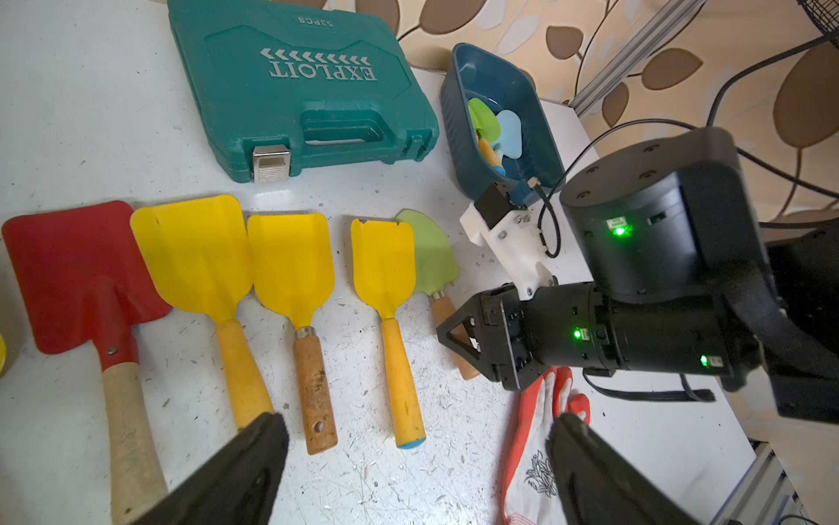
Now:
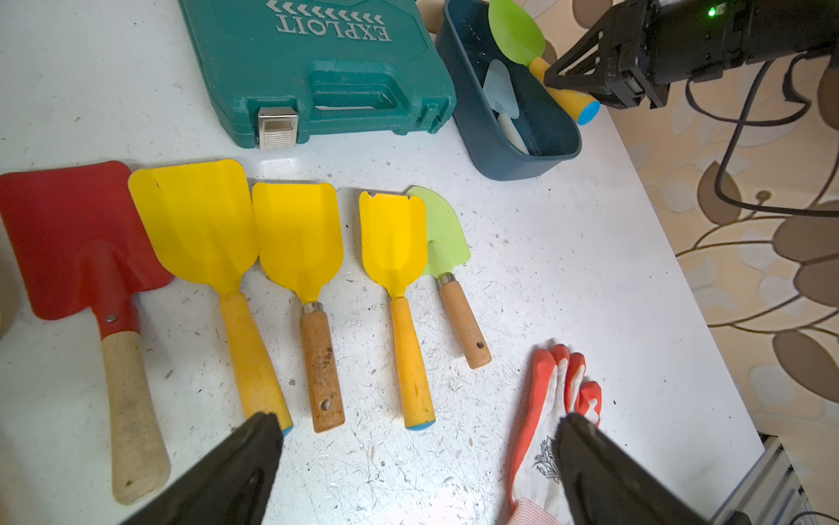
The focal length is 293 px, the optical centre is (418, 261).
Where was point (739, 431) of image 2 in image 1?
[729, 438]
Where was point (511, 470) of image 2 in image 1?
[502, 485]
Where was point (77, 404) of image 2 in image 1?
[77, 436]
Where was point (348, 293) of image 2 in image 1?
[339, 316]
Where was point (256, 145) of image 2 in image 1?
[251, 179]
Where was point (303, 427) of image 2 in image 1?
[297, 450]
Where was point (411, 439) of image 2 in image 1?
[404, 459]
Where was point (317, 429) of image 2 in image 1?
[311, 452]
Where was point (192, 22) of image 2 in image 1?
[192, 72]
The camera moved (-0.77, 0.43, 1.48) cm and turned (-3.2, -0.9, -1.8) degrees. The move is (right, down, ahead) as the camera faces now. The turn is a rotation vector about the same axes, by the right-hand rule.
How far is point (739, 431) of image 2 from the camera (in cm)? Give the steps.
In image 1: (729, 438)
Lens distortion: small, but non-square pixels can throw off triangulation
Depth ≈ 45.8 cm
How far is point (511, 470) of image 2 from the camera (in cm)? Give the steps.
In image 1: (502, 485)
Lens distortion: small, but non-square pixels can throw off triangulation
Depth ≈ 27.0 cm
